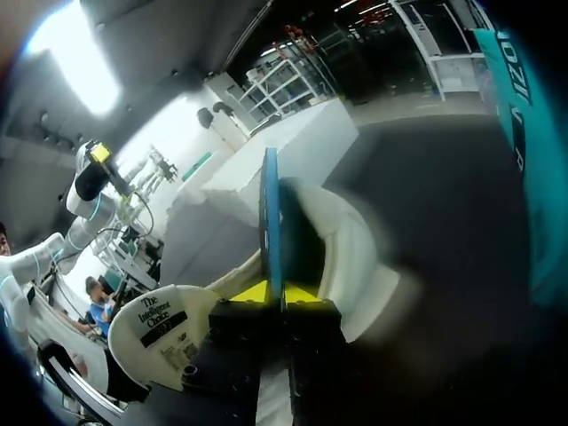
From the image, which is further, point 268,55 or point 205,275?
point 268,55

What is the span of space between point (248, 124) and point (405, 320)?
16.619 ft

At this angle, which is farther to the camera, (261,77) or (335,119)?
(261,77)

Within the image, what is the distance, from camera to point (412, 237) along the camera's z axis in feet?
0.490

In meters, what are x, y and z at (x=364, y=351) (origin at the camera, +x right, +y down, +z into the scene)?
(0.070, 0.110, 0.110)

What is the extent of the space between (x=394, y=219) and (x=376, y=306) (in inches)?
3.84

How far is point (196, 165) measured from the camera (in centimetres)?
156.9

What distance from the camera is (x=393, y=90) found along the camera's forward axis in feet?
7.562

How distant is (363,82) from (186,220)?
13.730 ft

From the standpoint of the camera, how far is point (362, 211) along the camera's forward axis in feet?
0.715

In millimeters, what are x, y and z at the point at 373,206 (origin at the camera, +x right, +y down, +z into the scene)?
(118, -11, 211)

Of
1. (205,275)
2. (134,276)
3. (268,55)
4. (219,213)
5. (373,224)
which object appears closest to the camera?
(373,224)

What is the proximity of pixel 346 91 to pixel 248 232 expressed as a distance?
372.7cm

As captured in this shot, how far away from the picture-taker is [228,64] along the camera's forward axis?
358.8cm

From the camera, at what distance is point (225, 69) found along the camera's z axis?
3.821m

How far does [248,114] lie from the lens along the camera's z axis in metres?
4.384

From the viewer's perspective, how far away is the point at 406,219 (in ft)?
0.546

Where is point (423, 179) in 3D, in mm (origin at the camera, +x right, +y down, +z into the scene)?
(180, -44, 177)

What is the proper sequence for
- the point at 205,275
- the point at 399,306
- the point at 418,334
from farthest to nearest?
the point at 205,275, the point at 399,306, the point at 418,334

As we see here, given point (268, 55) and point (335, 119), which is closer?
point (335, 119)

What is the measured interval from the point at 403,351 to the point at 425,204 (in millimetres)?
149

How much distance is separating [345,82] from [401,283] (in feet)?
13.602

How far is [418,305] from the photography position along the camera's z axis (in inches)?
4.17
